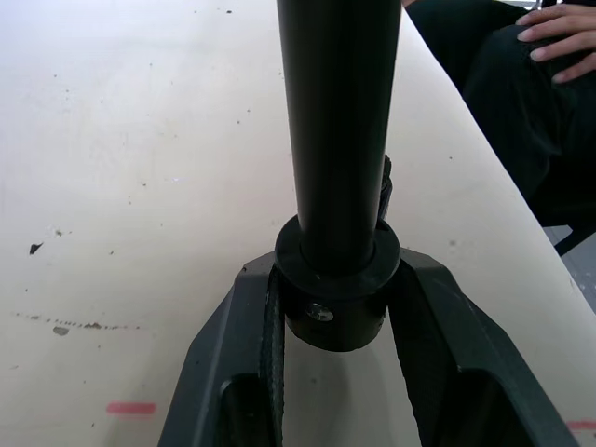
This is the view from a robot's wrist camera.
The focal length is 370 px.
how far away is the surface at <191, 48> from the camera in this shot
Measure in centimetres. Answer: 22.2
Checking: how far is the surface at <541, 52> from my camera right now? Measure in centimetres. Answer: 50.8
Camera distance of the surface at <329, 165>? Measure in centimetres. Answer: 6.0
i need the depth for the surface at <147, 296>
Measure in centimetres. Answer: 10.8
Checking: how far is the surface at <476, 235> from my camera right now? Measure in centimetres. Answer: 13.3
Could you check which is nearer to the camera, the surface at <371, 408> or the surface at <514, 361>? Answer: surface at <514, 361>
